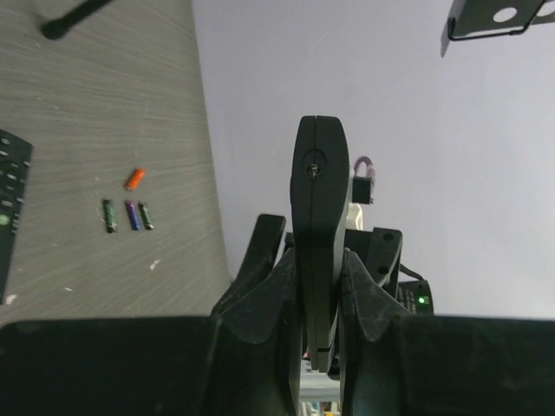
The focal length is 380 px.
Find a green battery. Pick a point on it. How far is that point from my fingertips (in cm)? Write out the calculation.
Where the fingertips would meet: at (317, 255), depth ≈ 14.9 cm
Green battery: at (109, 210), depth ≈ 47.5 cm
Ahead = object depth - fingertip depth = 47.5 - 14.9 = 32.6 cm
Right of the fingertips ≈ -27.2 cm
Down from the fingertips ≈ -1.7 cm
Distance = √(ahead² + right² + down²) = √(32.6² + (-27.2)² + (-1.7)²) = 42.5 cm
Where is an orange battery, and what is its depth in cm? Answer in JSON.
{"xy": [137, 175], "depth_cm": 53.2}
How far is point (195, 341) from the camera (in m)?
0.034
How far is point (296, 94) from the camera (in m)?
0.810
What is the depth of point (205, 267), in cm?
74.4
